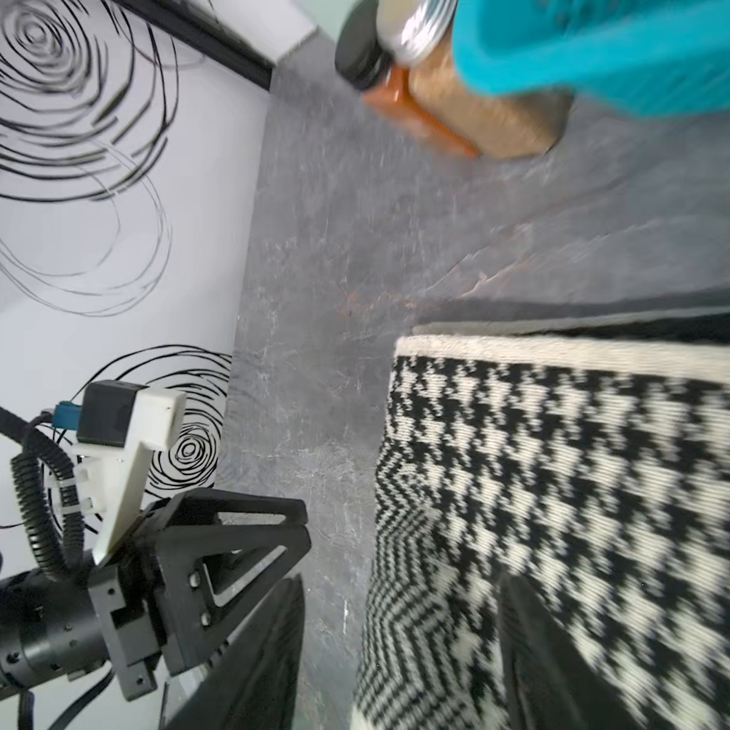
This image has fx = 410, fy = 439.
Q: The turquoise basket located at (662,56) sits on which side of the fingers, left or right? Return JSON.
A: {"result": "right"}
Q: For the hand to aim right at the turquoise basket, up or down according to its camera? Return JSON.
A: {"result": "up"}
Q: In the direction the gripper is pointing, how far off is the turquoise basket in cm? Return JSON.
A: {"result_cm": 7.9}
